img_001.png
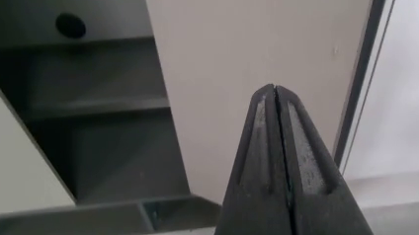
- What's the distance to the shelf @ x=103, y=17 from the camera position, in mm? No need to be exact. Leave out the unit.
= 520
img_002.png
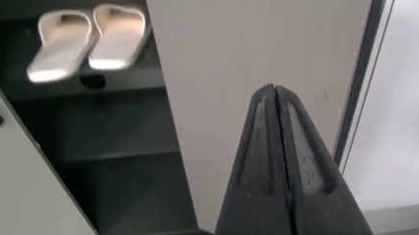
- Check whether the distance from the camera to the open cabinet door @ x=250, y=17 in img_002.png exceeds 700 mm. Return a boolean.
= False
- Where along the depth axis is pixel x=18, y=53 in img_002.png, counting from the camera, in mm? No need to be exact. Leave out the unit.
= 439
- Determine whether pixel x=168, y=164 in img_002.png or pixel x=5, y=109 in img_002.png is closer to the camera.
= pixel x=5, y=109 in img_002.png
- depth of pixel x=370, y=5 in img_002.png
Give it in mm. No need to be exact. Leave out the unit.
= 294
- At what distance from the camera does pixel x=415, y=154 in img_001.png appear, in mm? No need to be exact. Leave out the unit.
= 464
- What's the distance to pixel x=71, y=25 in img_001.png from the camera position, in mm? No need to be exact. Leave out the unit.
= 531
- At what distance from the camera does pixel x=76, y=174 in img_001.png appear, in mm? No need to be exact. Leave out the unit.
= 545
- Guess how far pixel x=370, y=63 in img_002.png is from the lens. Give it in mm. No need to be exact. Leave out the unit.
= 342
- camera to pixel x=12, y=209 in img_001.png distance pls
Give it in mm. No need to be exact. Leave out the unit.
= 506
